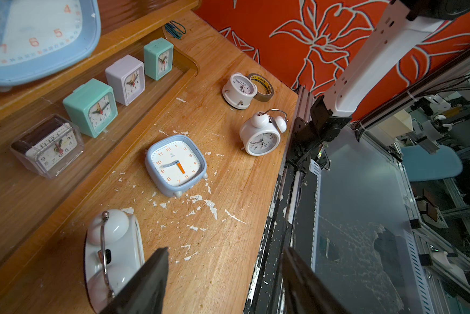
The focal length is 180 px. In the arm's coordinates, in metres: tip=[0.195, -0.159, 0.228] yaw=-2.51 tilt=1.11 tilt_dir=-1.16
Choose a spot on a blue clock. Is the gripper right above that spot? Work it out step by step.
Blue clock: pixel (25, 37)
Spot straight below the gripper: (163, 273)
Offset right in the picture ≈ -0.154 m
Offset up in the picture ≈ 0.134 m
Picture right, in the arm's axes = (cos(yaw), sin(yaw)) = (cos(-2.51), sin(-2.51)) = (-0.807, -0.590)
Picture up, in the arm's axes = (-sin(yaw), cos(yaw)) = (0.590, -0.807)
Move = offset right × picture right + offset up × picture up = -0.154 × (-0.807, -0.590) + 0.134 × (0.590, -0.807) = (0.203, -0.017) m
Goal = tip + move = (0.195, -0.159) + (0.203, -0.017) = (0.398, -0.176) m
Length of the move = √(0.203² + (-0.017)²) = 0.204 m
Lined up (within 0.02 m)? 0.204 ≥ 0.02, so no
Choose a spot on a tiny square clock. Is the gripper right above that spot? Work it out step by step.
Tiny square clock: pixel (49, 146)
Spot straight below the gripper: (163, 273)
Offset right in the picture ≈ -0.165 m
Offset up in the picture ≈ 0.115 m
Picture right, in the arm's axes = (cos(yaw), sin(yaw)) = (cos(-2.51), sin(-2.51)) = (-0.807, -0.590)
Picture up, in the arm's axes = (-sin(yaw), cos(yaw)) = (0.590, -0.807)
Move = offset right × picture right + offset up × picture up = -0.165 × (-0.807, -0.590) + 0.115 × (0.590, -0.807) = (0.201, 0.005) m
Goal = tip + move = (0.195, -0.159) + (0.201, 0.005) = (0.396, -0.154) m
Length of the move = √(0.201² + 0.005²) = 0.201 m
Lined up (within 0.02 m)? 0.201 ≥ 0.02, so no
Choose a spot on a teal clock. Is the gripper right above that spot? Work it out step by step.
Teal clock: pixel (90, 105)
Spot straight below the gripper: (163, 273)
Offset right in the picture ≈ -0.143 m
Offset up in the picture ≈ 0.179 m
Picture right, in the arm's axes = (cos(yaw), sin(yaw)) = (cos(-2.51), sin(-2.51)) = (-0.807, -0.590)
Picture up, in the arm's axes = (-sin(yaw), cos(yaw)) = (0.590, -0.807)
Move = offset right × picture right + offset up × picture up = -0.143 × (-0.807, -0.590) + 0.179 × (0.590, -0.807) = (0.221, -0.060) m
Goal = tip + move = (0.195, -0.159) + (0.221, -0.060) = (0.416, -0.219) m
Length of the move = √(0.221² + (-0.060)²) = 0.229 m
Lined up (within 0.02 m)? 0.229 ≥ 0.02, so no
